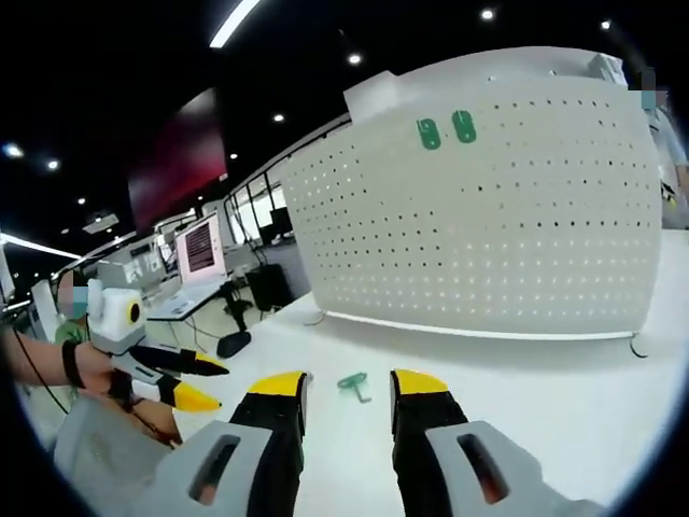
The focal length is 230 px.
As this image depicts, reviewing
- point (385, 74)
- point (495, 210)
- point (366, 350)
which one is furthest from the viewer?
point (385, 74)

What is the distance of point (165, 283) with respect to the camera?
9.824ft

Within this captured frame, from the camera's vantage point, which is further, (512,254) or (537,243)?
(512,254)

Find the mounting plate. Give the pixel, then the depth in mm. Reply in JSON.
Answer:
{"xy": [484, 215], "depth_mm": 255}

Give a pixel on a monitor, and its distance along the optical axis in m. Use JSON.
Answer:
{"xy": [199, 250], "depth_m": 0.728}

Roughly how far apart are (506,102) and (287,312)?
2.181 ft

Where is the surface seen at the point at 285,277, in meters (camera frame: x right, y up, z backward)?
(-0.742, -0.128, -2.632)

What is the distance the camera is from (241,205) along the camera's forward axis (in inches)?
207.18

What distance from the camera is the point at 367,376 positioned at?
314mm

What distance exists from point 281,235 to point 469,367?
2871mm

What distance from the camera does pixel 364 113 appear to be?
2394 millimetres

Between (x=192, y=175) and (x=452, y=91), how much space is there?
70.8cm

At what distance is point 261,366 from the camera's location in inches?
15.40

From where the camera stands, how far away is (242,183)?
5.198 meters

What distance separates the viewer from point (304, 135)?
12.861 ft

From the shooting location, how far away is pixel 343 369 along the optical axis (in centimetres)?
34.2

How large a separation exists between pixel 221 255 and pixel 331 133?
3723 millimetres

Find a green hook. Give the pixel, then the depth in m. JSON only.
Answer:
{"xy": [353, 381], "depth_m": 0.295}

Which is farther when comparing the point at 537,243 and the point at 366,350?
the point at 366,350

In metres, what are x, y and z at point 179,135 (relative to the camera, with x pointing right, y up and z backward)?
(-0.566, 0.441, -0.506)
